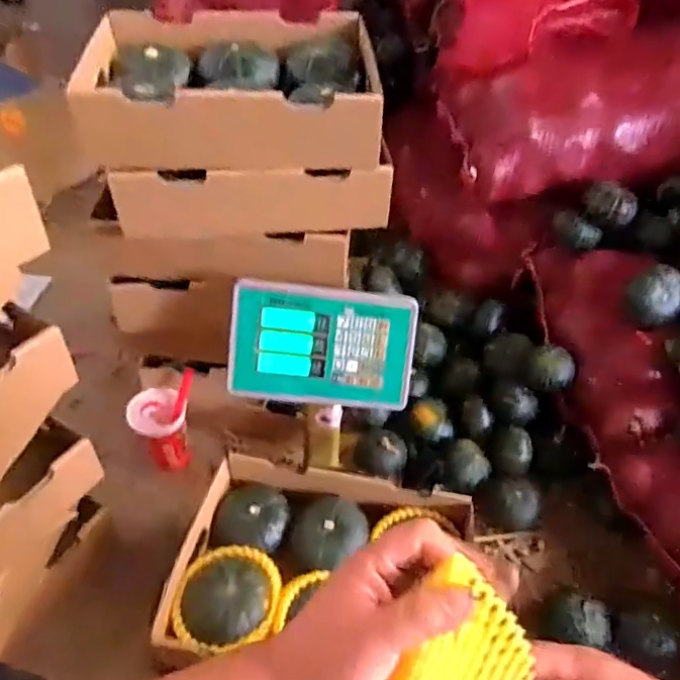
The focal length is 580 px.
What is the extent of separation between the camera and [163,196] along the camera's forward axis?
74.1 cm

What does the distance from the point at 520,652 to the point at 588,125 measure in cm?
100.7

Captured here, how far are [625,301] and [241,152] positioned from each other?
0.71m

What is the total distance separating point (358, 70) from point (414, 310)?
0.33 meters

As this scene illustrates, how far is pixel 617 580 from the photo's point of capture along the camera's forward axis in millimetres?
915

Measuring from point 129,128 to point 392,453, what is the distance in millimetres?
620

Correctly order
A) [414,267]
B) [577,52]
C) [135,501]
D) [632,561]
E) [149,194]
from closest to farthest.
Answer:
1. [149,194]
2. [632,561]
3. [135,501]
4. [577,52]
5. [414,267]

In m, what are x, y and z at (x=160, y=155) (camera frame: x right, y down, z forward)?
(-0.208, -0.213, 0.722)

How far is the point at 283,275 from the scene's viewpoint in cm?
83.4

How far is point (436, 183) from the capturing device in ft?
4.34

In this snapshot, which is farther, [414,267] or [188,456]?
[414,267]

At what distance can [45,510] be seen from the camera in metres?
0.74

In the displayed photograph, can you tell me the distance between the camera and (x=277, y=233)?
80.2 cm

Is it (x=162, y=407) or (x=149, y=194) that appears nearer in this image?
(x=149, y=194)

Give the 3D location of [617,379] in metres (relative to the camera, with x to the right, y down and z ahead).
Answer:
(0.495, 0.071, 1.002)

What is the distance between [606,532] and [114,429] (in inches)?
36.33

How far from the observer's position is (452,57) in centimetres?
131.4

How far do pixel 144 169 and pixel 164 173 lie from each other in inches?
0.83

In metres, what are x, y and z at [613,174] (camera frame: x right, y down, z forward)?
(0.538, -0.322, 1.140)

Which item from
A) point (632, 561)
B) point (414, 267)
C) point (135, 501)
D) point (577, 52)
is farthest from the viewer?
point (414, 267)

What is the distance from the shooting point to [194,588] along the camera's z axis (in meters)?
0.69

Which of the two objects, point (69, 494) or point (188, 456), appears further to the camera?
point (188, 456)

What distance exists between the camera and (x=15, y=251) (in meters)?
0.59
